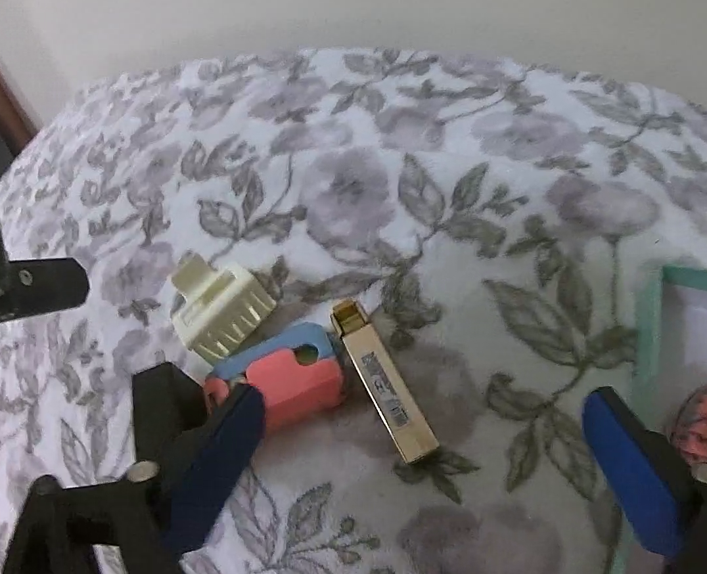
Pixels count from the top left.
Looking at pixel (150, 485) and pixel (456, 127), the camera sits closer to pixel (150, 485).
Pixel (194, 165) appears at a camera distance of 0.312 m.
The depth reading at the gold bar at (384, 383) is 0.164 m.
